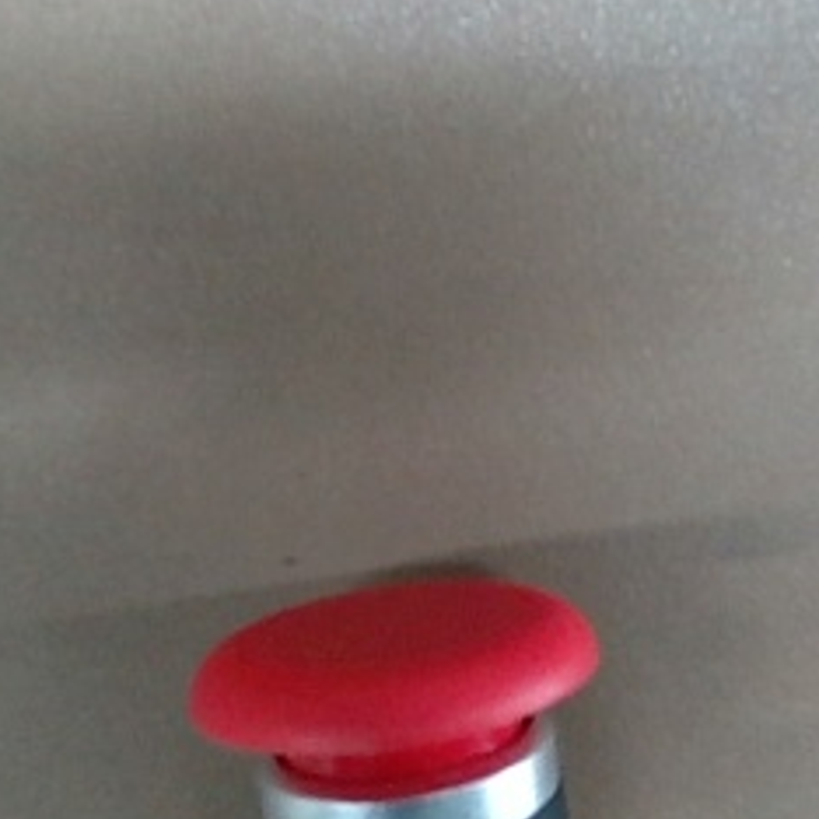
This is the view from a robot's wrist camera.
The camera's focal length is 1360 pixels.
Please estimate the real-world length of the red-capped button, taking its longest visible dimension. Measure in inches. Around 1.4 in.
